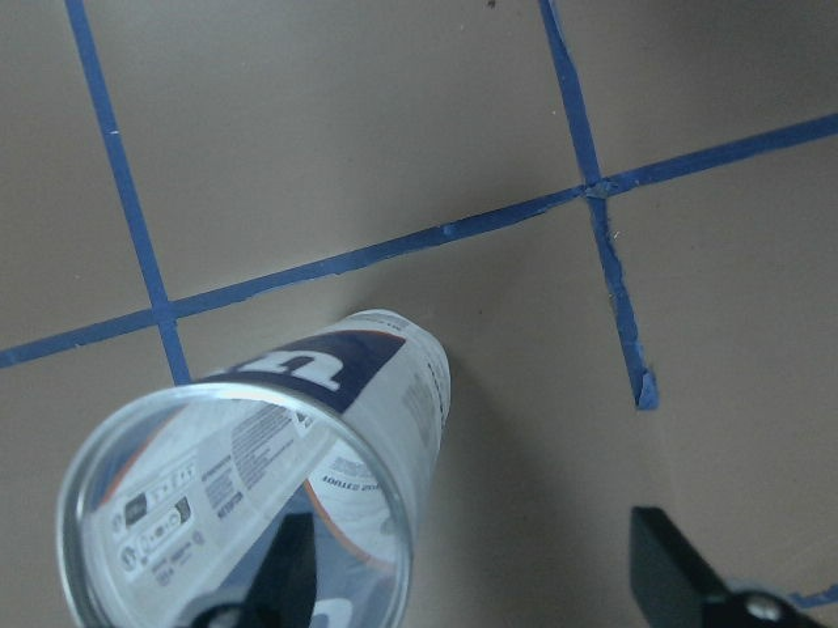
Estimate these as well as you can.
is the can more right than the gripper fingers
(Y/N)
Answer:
N.
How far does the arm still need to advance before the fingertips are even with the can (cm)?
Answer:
3.3 cm.
